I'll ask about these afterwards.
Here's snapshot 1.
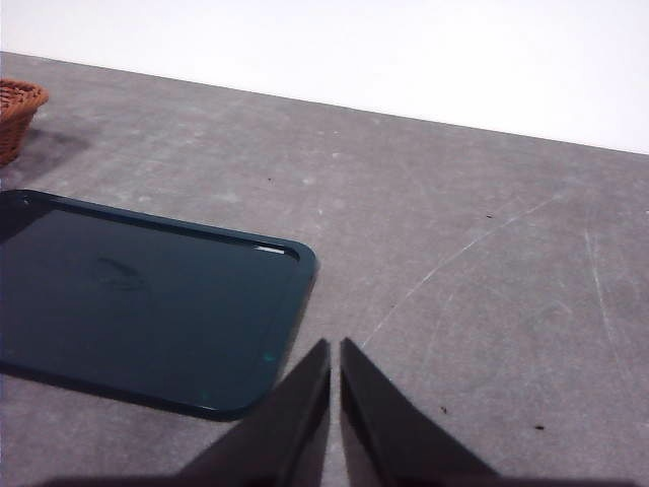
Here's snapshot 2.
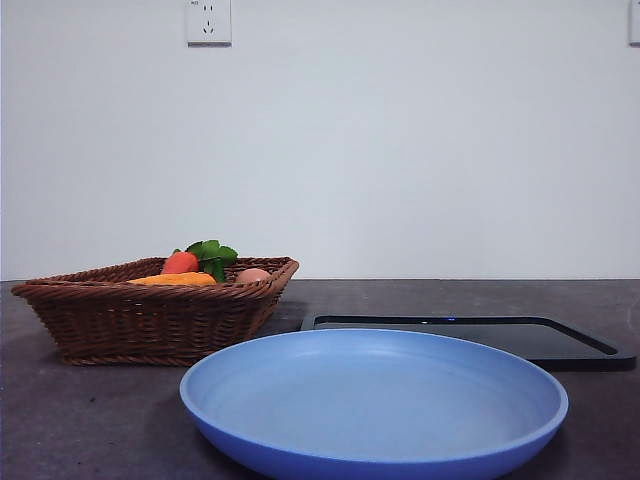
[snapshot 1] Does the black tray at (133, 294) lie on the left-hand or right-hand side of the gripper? left
